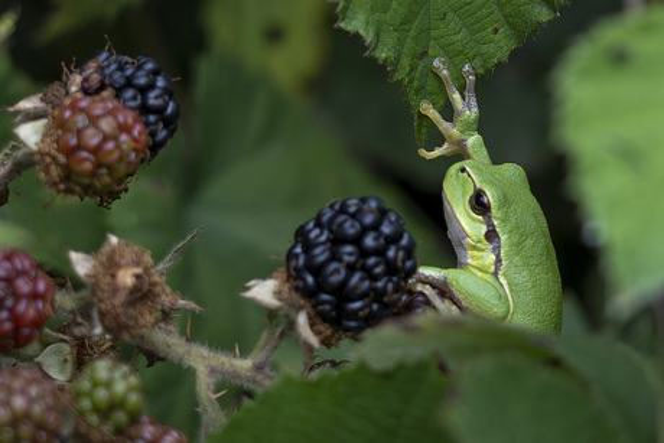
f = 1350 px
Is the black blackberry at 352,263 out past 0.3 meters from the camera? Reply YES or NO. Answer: NO
